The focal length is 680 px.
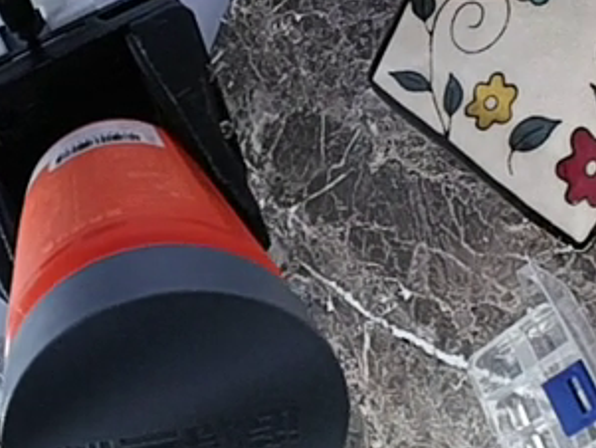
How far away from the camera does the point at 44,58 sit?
19.1 centimetres

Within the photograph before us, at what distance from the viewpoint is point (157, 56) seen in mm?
185

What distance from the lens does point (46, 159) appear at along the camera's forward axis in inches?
6.28

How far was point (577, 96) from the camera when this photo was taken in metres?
0.342

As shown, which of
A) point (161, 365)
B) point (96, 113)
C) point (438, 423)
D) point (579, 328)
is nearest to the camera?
point (161, 365)

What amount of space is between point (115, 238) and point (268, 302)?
0.088ft

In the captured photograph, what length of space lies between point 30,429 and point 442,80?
377 millimetres

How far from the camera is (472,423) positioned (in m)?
0.375

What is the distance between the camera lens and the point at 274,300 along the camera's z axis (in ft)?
0.296

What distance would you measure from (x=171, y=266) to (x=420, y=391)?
0.347 m

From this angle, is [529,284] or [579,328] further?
[529,284]

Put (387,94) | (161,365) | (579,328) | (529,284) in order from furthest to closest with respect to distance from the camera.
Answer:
(387,94) > (529,284) > (579,328) > (161,365)

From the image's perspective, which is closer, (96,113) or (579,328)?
(96,113)

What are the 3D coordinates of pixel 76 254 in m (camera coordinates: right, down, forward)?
(-0.033, 0.005, 0.098)

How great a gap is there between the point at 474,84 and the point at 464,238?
0.304ft

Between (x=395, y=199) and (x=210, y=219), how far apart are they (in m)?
0.348

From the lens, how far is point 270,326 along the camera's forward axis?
3.51 inches

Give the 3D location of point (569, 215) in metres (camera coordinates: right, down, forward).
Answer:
(0.140, -0.002, 0.332)

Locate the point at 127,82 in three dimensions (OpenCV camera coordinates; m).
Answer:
(-0.052, -0.043, 0.200)

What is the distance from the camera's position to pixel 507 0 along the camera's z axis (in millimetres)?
384

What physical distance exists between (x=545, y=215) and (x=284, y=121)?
274mm

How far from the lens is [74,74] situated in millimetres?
192

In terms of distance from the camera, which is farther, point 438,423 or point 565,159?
point 438,423
